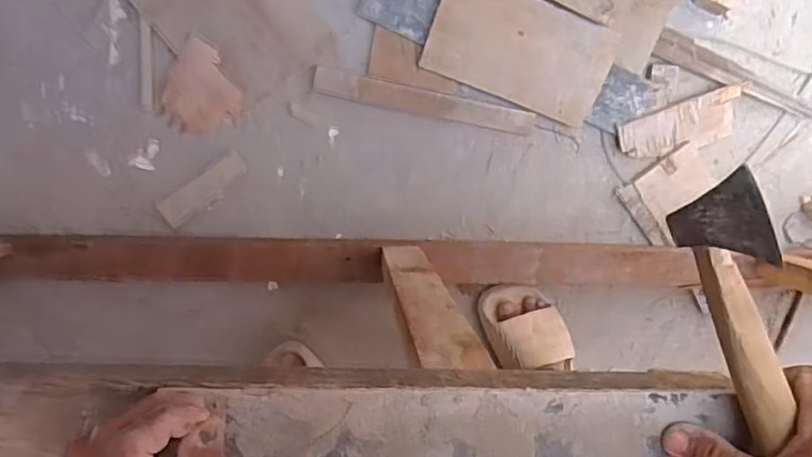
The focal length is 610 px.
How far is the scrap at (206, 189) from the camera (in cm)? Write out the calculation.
Edges: (163, 218), (244, 161)
Real span ≈ 15.3 cm
Span in the image = √((244 - 163)² + (218 - 161)²) = 99 px
Depth = focal length × real span / span in the image = 610 × 15.3 / 99 = 94.3 cm
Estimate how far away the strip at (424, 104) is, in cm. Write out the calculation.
Edges: (313, 77), (533, 127)
Real span ≈ 35.5 cm
Span in the image = √((533 - 313)² + (127 - 77)²) = 226 px
Depth = focal length × real span / span in the image = 610 × 35.5 / 226 = 95.8 cm
